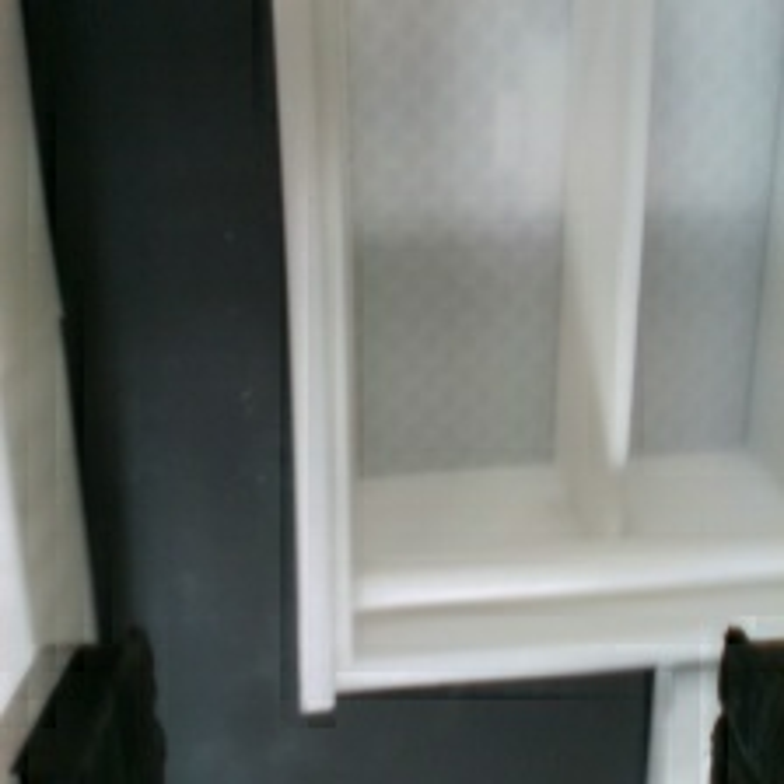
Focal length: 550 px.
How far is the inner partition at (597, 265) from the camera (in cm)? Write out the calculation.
Actual size ≈ 2.2 cm
Edges: (566, 264), (640, 268)
Size in the image = √((640 − 566)² + (268 − 264)²) = 74 px
Depth = focal length × actual size / size in the image = 550 × 2.2 / 74 = 16.4 cm
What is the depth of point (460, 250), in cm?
16.2
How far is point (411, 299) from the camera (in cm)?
16.4
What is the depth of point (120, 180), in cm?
15.4
